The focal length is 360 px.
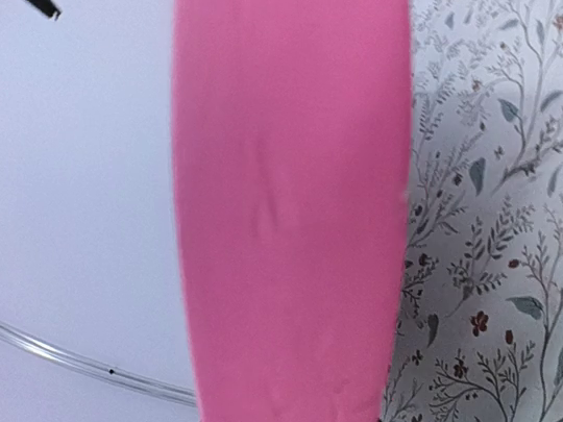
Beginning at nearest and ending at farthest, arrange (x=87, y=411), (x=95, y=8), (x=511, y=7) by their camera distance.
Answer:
(x=511, y=7) < (x=95, y=8) < (x=87, y=411)

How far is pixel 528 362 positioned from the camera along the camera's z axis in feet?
0.540

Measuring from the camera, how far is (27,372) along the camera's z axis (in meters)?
0.606

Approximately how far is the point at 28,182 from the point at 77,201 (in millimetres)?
115

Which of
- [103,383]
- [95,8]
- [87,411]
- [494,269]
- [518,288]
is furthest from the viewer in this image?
[103,383]

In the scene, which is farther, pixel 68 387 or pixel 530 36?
pixel 68 387

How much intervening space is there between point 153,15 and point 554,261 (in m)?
0.627

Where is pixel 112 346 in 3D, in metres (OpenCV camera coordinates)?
(-0.387, 0.313, 0.711)

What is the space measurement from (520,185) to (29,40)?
749 millimetres

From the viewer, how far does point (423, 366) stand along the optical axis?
0.821 feet

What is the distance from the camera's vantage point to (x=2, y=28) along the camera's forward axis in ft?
1.520

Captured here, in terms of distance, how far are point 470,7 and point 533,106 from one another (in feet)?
0.609

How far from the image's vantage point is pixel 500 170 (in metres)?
0.237

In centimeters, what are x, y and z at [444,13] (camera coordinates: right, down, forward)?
(20.9, -25.2, 37.2)

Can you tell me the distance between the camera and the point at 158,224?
63.3 cm

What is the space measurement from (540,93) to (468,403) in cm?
23.1

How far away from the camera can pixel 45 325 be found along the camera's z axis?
2.213 feet

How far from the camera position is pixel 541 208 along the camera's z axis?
19.1cm

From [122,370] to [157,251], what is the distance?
348 millimetres

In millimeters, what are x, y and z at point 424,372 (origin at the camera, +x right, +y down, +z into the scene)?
(112, 129, 246)

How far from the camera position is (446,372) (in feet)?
0.737

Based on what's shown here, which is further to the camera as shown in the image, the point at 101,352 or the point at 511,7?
the point at 101,352

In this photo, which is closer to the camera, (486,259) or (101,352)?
(486,259)
